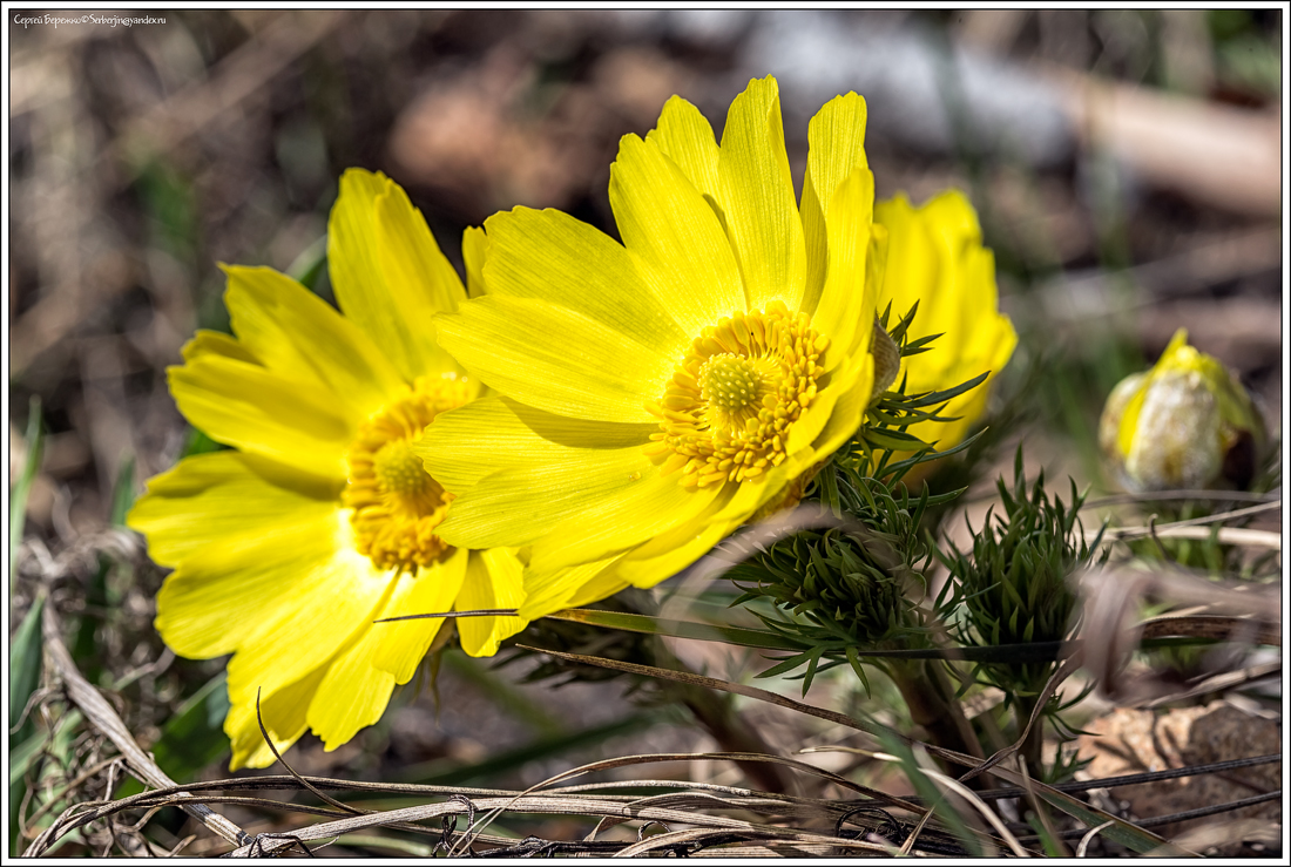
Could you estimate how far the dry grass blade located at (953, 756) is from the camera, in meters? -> Looks like 0.126 m.
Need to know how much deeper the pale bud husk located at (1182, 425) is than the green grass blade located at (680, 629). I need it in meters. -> I'd say 0.028 m.
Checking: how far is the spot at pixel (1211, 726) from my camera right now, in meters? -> The depth is 0.145 m.
